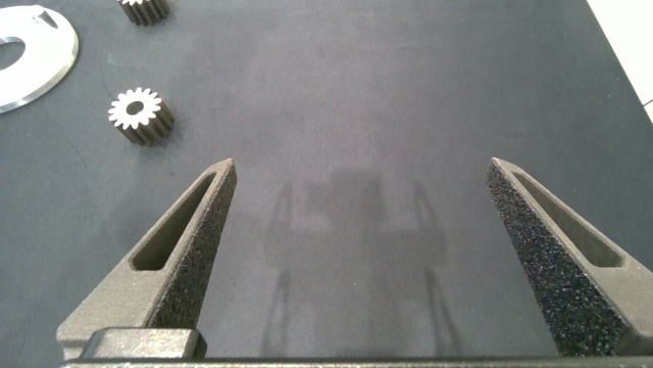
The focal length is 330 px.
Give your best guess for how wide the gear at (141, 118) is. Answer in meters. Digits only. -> 0.047
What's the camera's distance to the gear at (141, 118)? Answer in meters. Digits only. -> 0.263
